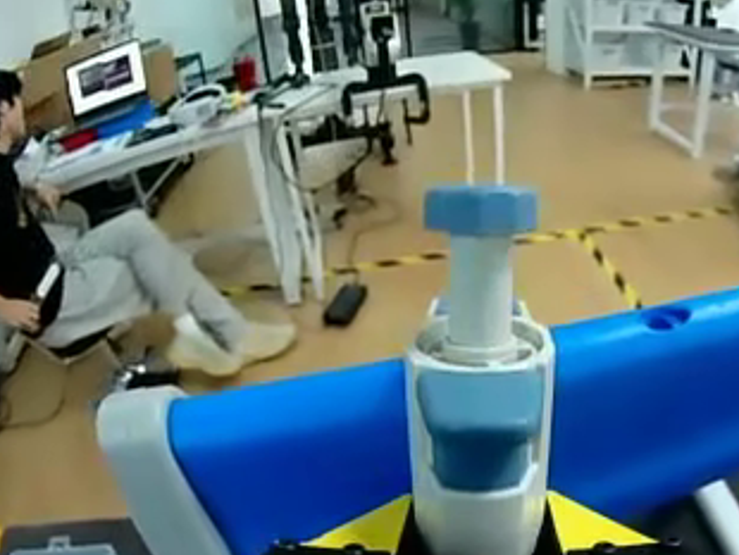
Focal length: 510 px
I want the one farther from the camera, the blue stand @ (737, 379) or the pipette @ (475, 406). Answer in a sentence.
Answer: The blue stand is the farther one.
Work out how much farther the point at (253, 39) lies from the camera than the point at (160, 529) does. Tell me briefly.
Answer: by 488.3 cm
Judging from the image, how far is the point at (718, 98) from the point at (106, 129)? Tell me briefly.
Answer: ~439.5 cm
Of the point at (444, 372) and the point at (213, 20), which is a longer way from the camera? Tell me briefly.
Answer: The point at (213, 20), I'd say.
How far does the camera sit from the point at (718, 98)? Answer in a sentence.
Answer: The point at (718, 98) sits about 339.2 cm away.
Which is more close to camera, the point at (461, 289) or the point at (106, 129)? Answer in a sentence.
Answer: The point at (461, 289) is in front.
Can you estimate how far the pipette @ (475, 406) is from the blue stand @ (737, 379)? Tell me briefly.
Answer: Close to 10.0 cm.
